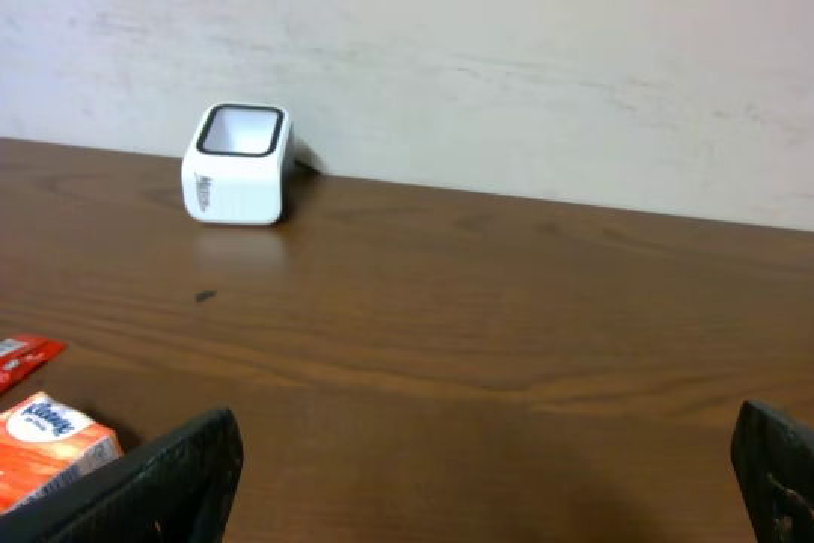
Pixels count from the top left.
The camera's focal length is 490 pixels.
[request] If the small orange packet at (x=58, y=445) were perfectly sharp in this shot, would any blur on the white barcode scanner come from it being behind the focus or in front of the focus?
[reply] behind the focus
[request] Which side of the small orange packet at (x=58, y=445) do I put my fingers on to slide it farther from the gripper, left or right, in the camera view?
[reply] right
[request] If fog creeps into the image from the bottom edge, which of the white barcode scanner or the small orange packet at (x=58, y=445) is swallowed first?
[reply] the small orange packet
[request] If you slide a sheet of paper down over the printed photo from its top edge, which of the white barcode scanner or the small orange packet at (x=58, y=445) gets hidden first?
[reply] the white barcode scanner
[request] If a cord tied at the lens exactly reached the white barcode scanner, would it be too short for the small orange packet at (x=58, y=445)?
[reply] no
